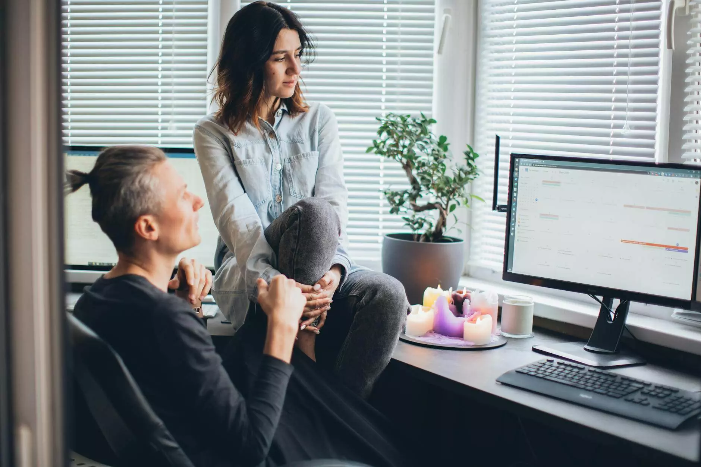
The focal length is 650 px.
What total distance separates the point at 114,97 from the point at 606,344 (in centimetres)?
197

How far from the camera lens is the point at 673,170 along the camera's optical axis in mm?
1633

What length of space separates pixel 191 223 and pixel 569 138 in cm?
143

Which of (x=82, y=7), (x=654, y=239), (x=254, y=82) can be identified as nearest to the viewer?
(x=654, y=239)

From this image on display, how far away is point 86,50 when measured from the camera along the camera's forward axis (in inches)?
99.0

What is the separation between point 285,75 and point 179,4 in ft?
2.44

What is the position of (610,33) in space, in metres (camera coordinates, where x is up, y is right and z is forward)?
(0.64, 0.83, 2.09)

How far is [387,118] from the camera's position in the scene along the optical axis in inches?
89.6

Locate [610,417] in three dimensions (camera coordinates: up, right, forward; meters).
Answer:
(-0.38, 0.54, 1.34)

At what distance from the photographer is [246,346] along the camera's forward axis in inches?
67.3

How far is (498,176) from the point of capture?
2.31m

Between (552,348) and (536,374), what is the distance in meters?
0.29

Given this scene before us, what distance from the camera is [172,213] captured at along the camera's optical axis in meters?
1.26

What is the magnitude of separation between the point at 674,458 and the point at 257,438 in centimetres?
76

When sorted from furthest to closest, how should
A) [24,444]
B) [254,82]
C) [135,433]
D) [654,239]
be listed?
1. [254,82]
2. [654,239]
3. [135,433]
4. [24,444]

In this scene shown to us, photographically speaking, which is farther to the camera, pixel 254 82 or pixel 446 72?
pixel 446 72

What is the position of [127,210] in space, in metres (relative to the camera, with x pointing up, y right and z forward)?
(0.04, -0.41, 1.21)

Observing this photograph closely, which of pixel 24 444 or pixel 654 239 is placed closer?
pixel 24 444

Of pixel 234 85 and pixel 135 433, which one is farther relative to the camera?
pixel 234 85

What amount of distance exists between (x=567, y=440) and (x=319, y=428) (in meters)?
0.91

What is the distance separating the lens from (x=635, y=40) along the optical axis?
2021mm

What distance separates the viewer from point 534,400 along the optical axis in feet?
4.72

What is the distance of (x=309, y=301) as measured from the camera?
5.62 feet
